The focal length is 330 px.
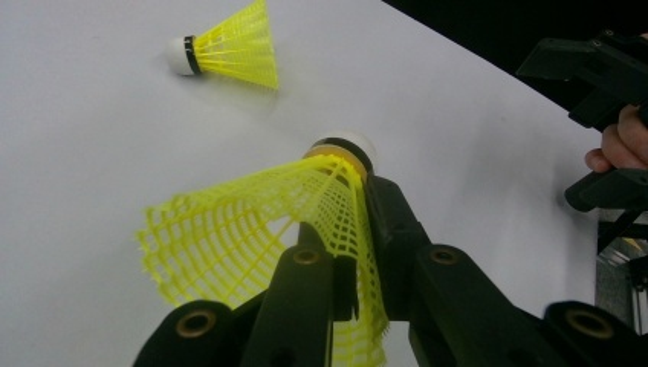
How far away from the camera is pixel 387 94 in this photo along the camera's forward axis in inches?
12.06

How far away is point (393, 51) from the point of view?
344 millimetres

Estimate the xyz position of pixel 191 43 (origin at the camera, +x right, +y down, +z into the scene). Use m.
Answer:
(-0.095, -0.100, 0.235)

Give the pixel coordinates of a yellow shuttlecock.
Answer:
[252,236]

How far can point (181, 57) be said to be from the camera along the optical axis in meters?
0.238

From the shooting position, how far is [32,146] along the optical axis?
19.6 centimetres

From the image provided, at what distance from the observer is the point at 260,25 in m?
0.230

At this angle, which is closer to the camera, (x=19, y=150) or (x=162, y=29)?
(x=19, y=150)

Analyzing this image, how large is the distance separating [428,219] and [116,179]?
0.684 feet

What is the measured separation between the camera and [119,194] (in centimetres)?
19.5

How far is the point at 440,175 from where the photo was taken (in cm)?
26.9

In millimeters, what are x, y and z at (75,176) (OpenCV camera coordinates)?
(-147, -4, 194)

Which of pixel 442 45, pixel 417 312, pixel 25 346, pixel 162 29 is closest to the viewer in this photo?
pixel 417 312

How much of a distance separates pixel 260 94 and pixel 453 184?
17.1 centimetres

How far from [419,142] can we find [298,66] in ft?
0.412

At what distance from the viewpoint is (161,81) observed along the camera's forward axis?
0.247m

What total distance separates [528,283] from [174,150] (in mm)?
263

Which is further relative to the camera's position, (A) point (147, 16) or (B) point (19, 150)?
(A) point (147, 16)
